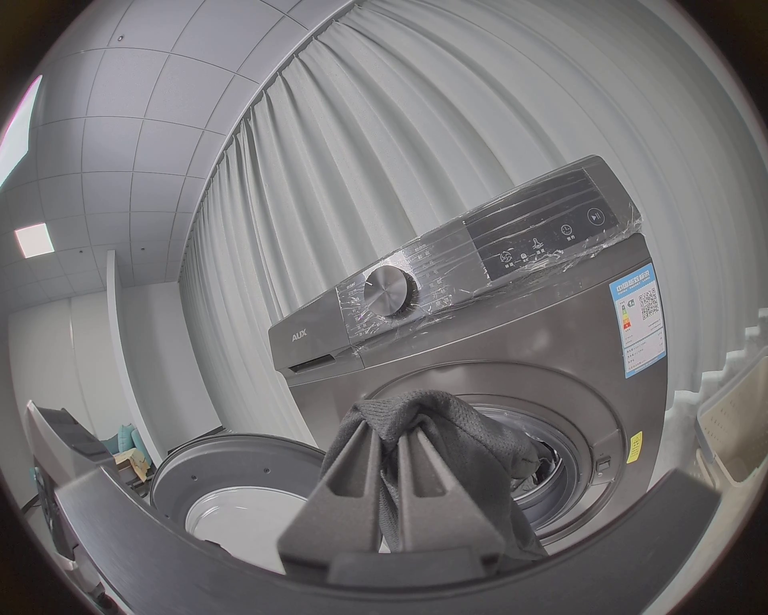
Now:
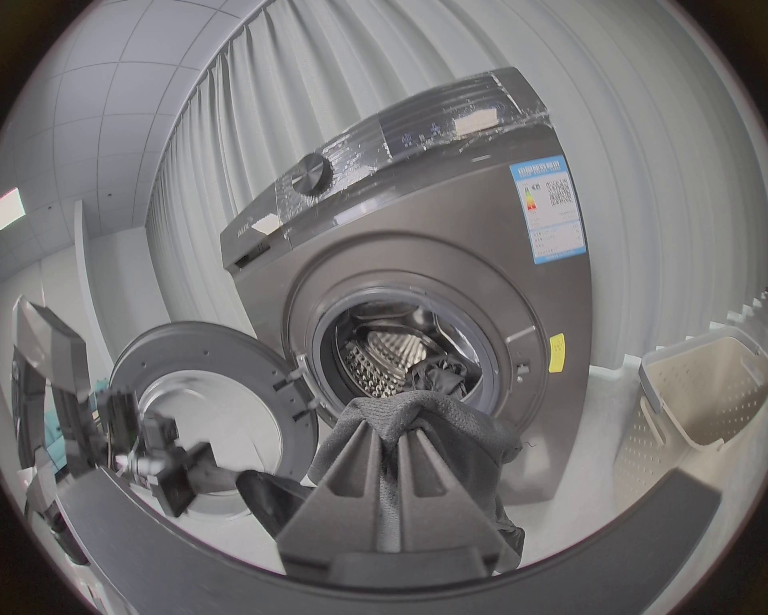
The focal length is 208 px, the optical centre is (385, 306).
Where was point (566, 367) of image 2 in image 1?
[641, 456]
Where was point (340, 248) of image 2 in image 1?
[424, 372]
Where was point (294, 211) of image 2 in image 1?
[368, 330]
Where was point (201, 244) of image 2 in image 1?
[235, 308]
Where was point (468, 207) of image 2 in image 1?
[570, 332]
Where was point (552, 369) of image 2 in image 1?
[629, 460]
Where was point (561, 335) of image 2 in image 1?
[639, 433]
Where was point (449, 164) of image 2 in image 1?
[553, 288]
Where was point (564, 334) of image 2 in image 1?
[642, 431]
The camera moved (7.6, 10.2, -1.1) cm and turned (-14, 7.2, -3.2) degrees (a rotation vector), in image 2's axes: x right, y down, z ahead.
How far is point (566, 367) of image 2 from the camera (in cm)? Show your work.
Same point in image 1: (641, 456)
Lens distortion: too large to triangulate
Estimated depth ≈ 22.0 cm
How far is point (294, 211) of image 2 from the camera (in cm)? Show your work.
Same point in image 1: (368, 330)
Lens distortion: too large to triangulate
Estimated depth ≈ 27.4 cm
